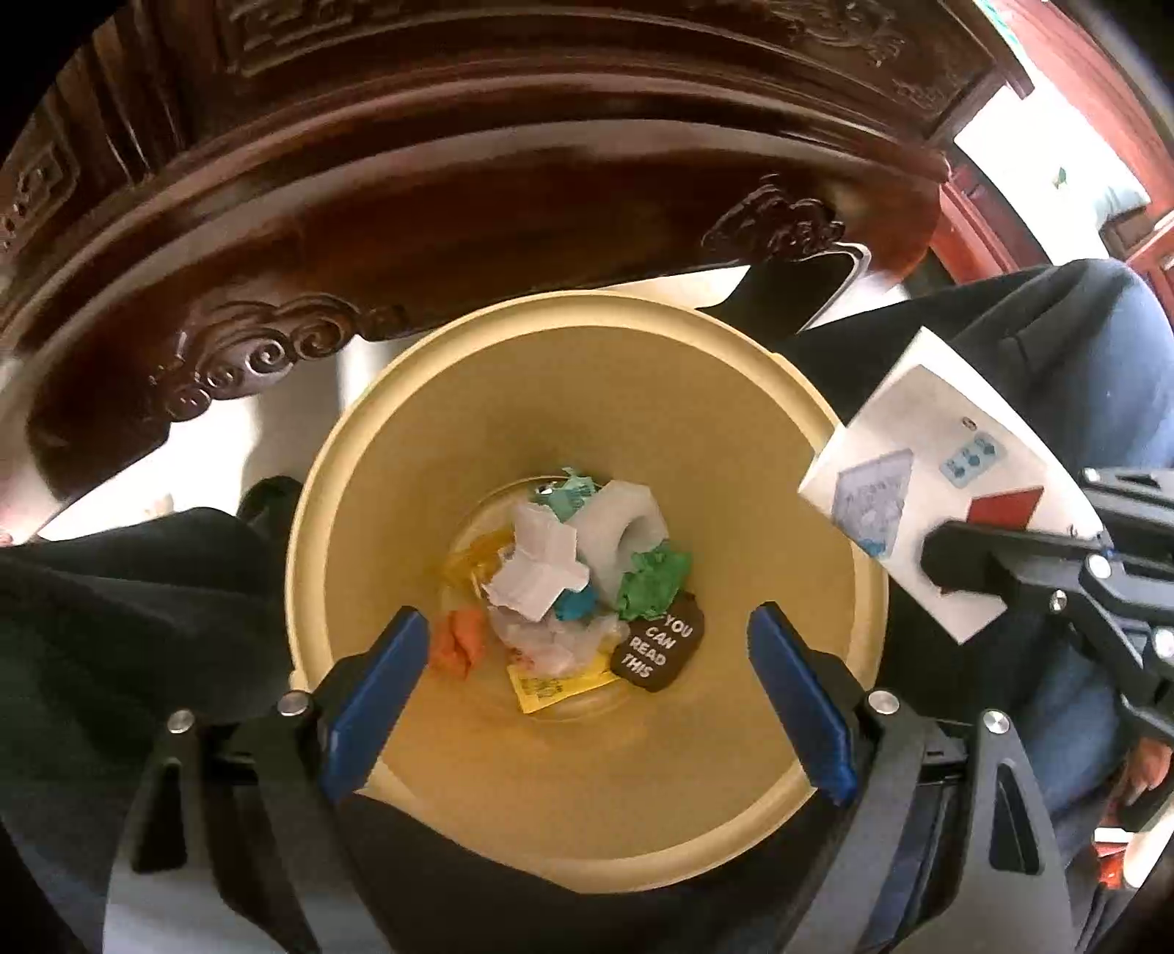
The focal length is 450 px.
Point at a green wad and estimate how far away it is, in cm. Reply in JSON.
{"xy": [650, 580], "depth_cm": 37.9}
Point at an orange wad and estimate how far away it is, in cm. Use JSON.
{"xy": [459, 639], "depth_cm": 35.4}
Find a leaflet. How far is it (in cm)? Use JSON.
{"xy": [932, 500], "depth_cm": 8.6}
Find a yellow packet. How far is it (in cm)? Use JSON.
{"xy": [551, 687], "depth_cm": 37.1}
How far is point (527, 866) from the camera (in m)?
0.14
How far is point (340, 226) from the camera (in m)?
0.13
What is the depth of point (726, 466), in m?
0.30
